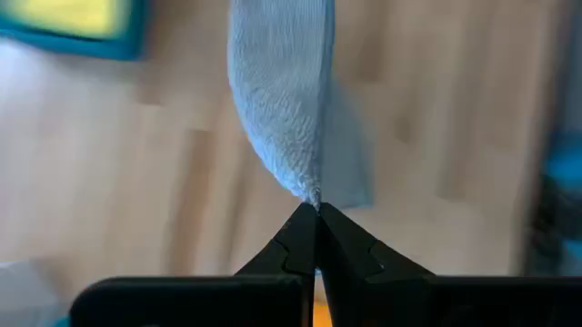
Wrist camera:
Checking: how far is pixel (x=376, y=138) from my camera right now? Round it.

34 centimeters or so.

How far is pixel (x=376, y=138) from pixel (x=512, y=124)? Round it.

Straight line: 15 centimeters.

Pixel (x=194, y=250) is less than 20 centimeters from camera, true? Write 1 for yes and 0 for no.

0

